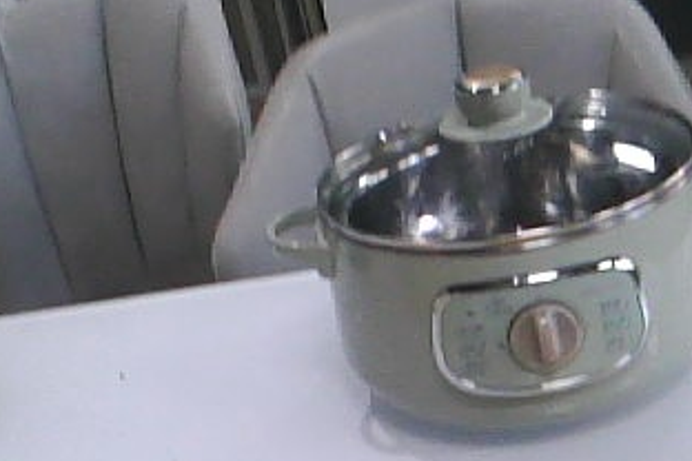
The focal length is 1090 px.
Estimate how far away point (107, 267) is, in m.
1.66
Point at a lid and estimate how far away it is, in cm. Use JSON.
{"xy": [515, 169], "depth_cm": 64.9}
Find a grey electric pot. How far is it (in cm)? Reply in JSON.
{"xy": [511, 253], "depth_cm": 58.4}
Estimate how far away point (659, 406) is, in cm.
67.4
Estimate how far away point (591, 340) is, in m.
0.60
